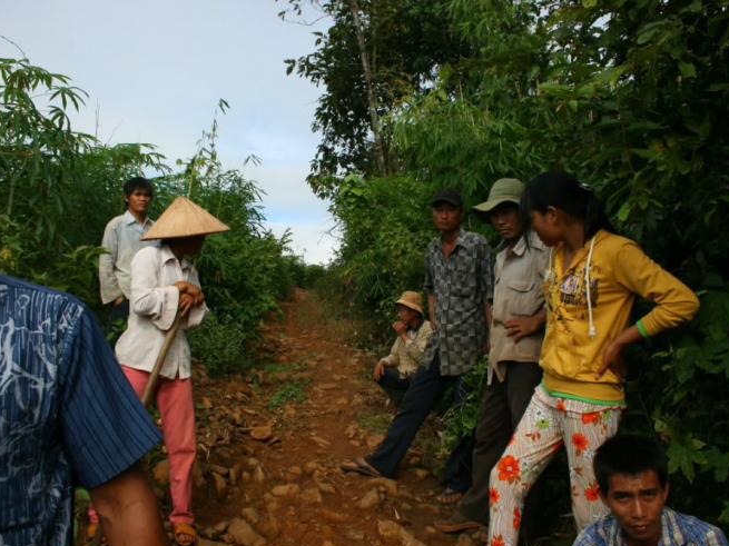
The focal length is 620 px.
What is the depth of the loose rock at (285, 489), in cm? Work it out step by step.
Edge pixels: (271, 491), (299, 488)
True size ≈ 19.0 cm
Size in the image = √((299 - 271)² + (491 - 488)²) = 28 px
Distance from the camera = focal length × true size / size in the image = 620 × 19.0 / 28 = 420.7 cm
